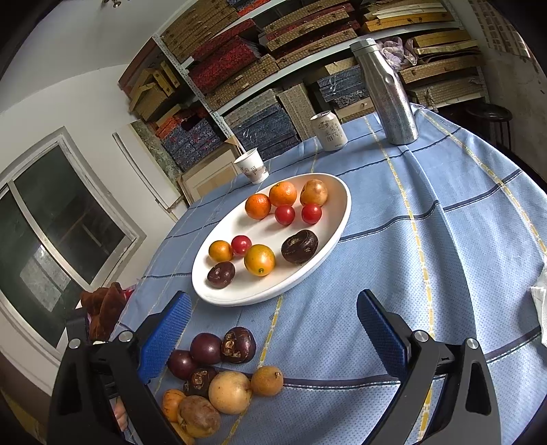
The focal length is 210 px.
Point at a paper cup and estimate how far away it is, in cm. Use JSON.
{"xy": [249, 163], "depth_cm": 52.7}
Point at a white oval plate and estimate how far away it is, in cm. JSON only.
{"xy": [248, 289], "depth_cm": 25.1}
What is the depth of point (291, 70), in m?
0.973
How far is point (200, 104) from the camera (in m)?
1.439
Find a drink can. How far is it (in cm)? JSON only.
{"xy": [325, 124], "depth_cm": 41.0}
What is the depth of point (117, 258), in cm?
118.1
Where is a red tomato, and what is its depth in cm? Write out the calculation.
Position in the image: (285, 214)
Opposite edges: (284, 204), (284, 225)
Span in pixels = 225 - 204 = 21 px
True span ~ 3.0 cm
Depth = focal length * true span / span in pixels = 210 * 3.0 / 21 = 30.0 cm
